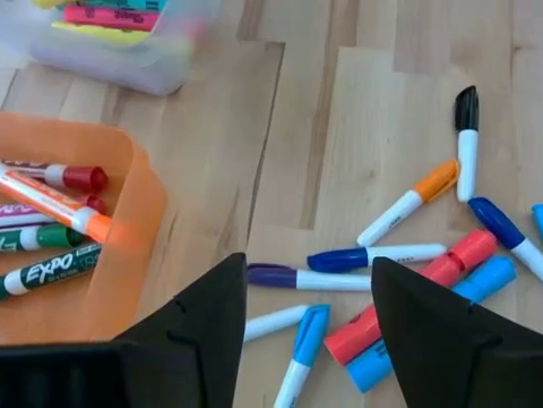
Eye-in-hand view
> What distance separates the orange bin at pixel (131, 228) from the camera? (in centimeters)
~22.1 centimeters
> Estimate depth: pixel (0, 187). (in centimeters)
~25.1 centimeters
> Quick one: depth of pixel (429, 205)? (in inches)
~9.8 inches
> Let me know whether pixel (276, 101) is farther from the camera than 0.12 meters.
yes
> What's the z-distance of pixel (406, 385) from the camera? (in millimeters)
~84 millimeters
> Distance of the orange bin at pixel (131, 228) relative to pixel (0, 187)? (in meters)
~0.108 meters
